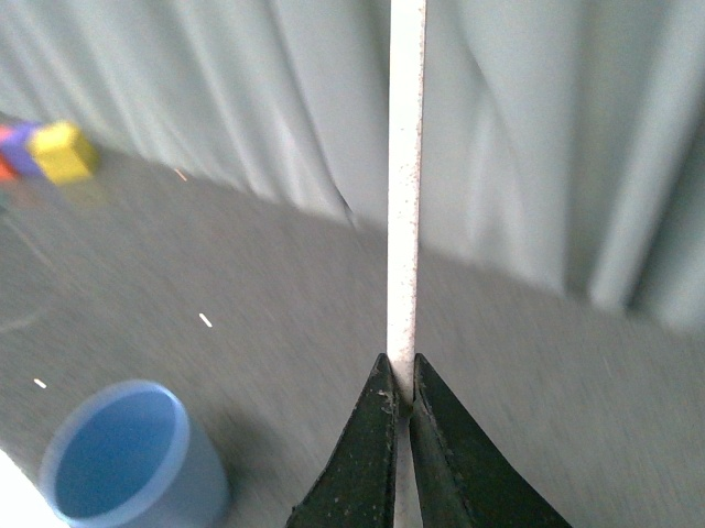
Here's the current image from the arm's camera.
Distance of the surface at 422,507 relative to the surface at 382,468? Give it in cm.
2.3 cm
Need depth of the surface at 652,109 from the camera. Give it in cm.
27.3 cm
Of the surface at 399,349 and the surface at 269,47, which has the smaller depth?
The surface at 399,349
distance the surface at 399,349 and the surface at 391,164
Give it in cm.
3.8 cm
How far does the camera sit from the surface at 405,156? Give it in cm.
8.4 cm
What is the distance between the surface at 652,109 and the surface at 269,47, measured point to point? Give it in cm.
32.7 cm
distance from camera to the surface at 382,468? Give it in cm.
6.6 cm
